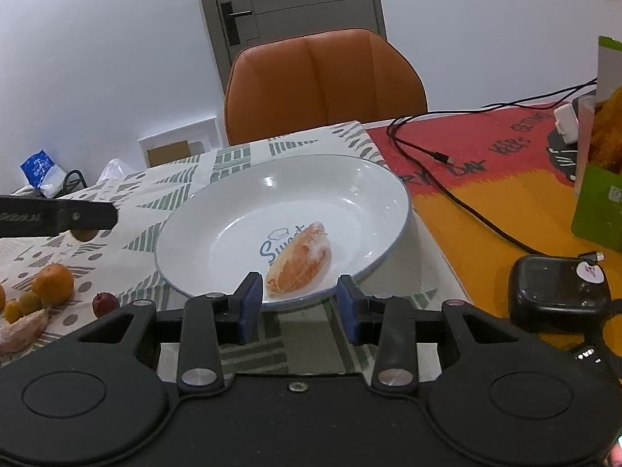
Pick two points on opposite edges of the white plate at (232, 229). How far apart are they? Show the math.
True span: about 19.4 cm
Edges: (157, 268), (409, 199)
Apparent span = sqrt((409 - 157)^2 + (268 - 199)^2) = 261 px
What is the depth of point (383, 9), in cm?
150.4
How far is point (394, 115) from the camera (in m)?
0.78
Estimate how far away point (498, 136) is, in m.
0.42
